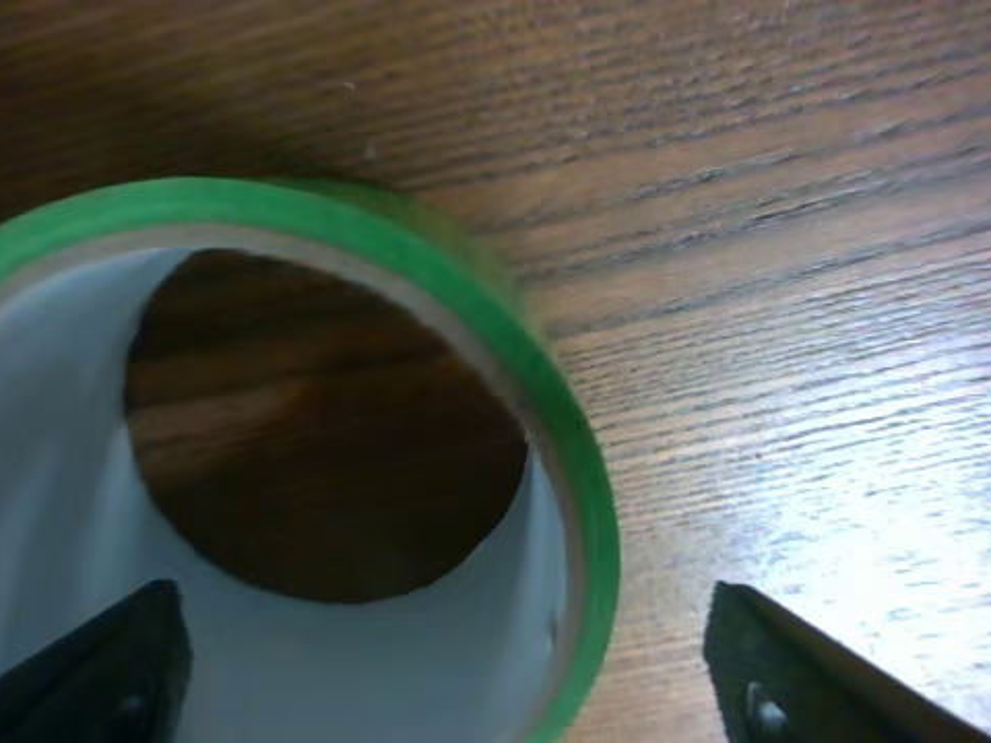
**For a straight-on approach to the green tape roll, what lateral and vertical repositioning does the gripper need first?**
Left 0.012 meters, then up 0.056 meters.

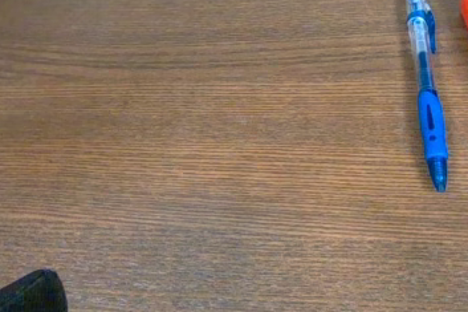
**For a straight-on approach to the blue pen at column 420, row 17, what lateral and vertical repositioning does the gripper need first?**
Right 0.086 meters, then up 0.023 meters.

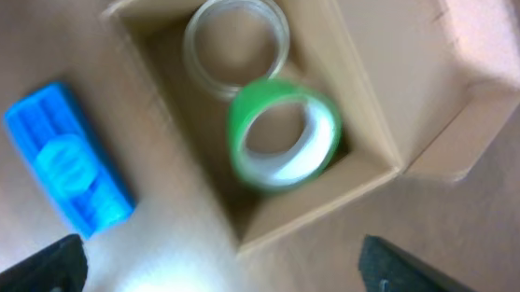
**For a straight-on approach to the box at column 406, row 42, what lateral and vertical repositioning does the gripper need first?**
Right 0.140 meters, then up 0.042 meters.

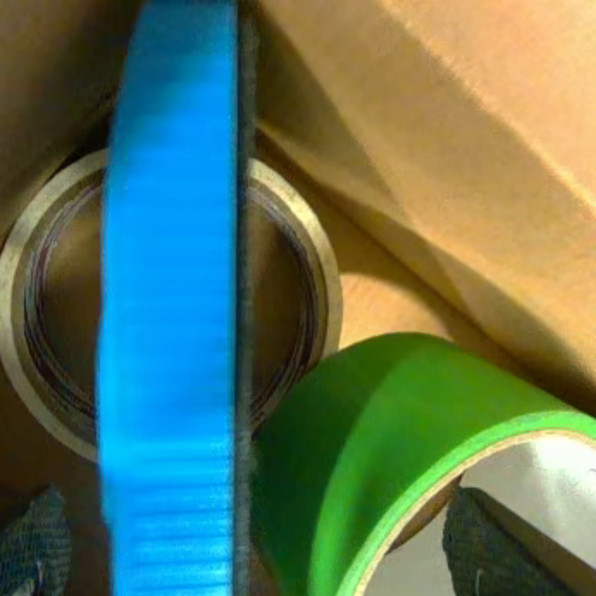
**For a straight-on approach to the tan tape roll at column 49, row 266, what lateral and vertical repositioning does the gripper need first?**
Left 0.060 meters, then up 0.017 meters.

